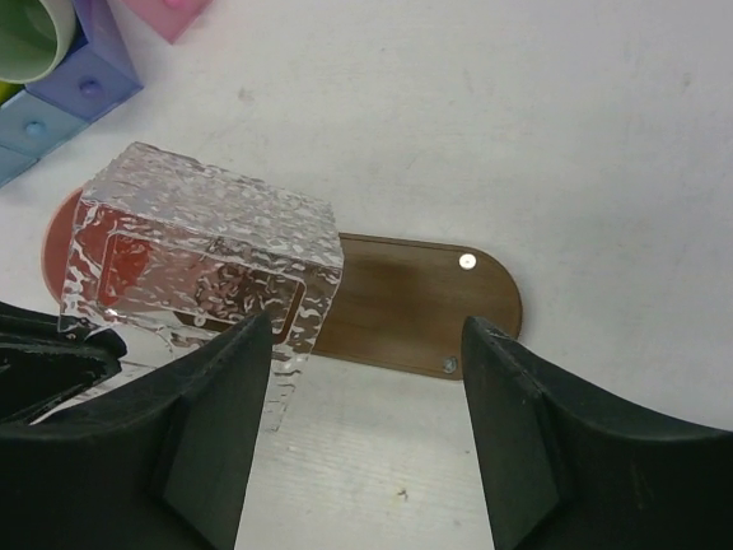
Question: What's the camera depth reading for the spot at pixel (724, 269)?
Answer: 0.351 metres

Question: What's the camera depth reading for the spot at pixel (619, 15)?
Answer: 0.395 metres

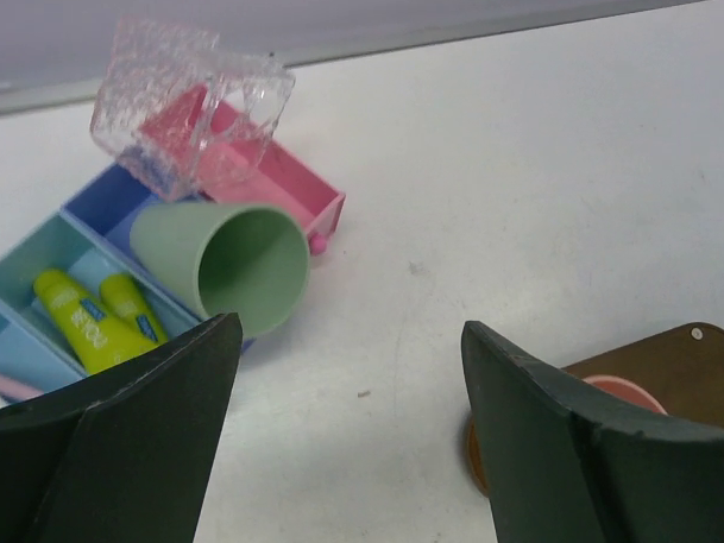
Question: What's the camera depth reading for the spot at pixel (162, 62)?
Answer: 0.345 metres

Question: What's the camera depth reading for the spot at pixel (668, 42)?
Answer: 0.621 metres

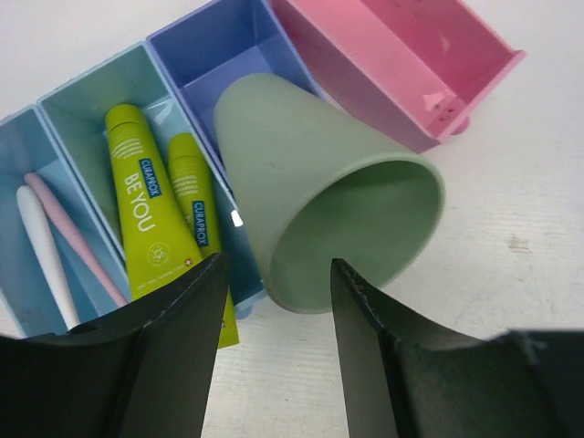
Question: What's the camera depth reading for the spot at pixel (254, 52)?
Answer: 0.271 metres

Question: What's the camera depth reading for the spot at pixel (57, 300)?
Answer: 0.218 metres

